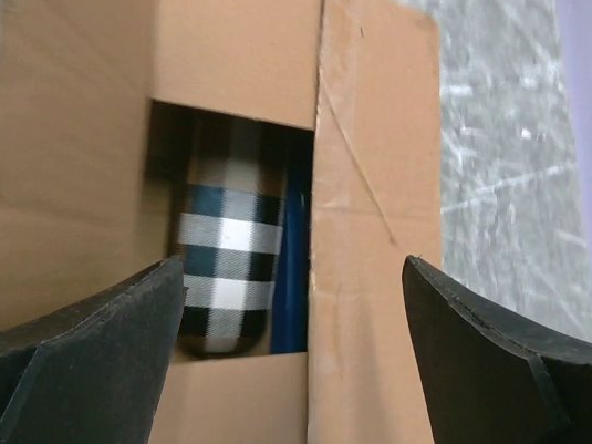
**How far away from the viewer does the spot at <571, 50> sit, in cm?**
49.9 cm.

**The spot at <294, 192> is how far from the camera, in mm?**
268 mm.

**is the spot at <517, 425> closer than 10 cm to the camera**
Yes.

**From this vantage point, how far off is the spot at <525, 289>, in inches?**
16.9 in.

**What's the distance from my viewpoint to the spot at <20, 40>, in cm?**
12.9 cm.

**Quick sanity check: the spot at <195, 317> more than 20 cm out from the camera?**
Yes.

